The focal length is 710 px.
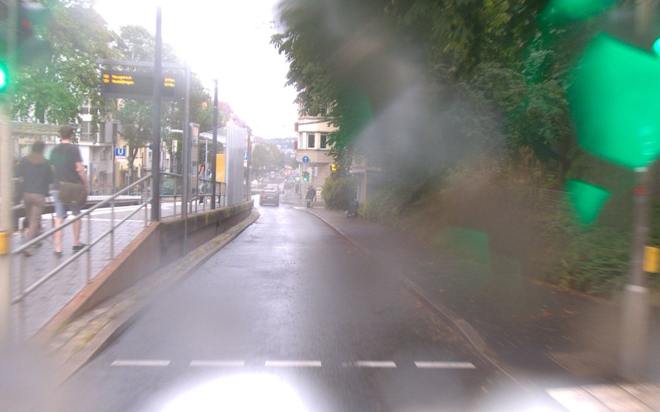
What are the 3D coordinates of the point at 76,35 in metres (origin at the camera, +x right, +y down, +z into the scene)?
(-16.81, -10.78, 46.66)

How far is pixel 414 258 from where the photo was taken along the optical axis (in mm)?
15964

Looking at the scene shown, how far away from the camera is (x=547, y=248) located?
42.4 ft

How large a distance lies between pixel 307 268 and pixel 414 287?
359cm

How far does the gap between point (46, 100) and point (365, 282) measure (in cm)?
4457

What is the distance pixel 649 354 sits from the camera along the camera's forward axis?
595 cm

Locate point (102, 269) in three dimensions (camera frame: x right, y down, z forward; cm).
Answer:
(-305, 81, 948)

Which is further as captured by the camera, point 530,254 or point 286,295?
point 530,254

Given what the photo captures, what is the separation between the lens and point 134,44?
74.4m

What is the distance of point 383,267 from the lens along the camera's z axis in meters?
14.8

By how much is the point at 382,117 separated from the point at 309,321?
13.8 metres

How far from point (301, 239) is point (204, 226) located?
515cm

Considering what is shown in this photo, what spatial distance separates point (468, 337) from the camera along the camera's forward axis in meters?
7.59

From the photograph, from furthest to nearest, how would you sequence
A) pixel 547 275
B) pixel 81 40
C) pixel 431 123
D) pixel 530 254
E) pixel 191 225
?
pixel 81 40
pixel 431 123
pixel 191 225
pixel 530 254
pixel 547 275

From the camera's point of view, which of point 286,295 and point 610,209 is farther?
point 610,209

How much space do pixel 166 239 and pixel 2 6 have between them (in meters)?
7.67

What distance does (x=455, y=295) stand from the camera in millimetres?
9990

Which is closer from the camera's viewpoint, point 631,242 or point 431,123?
point 631,242

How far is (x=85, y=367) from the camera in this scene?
624 centimetres

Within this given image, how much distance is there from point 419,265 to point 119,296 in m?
6.74

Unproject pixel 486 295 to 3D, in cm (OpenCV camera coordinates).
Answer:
(220, 121, 1000)

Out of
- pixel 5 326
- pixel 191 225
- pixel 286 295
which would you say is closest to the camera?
pixel 5 326

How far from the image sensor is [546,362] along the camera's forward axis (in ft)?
21.4
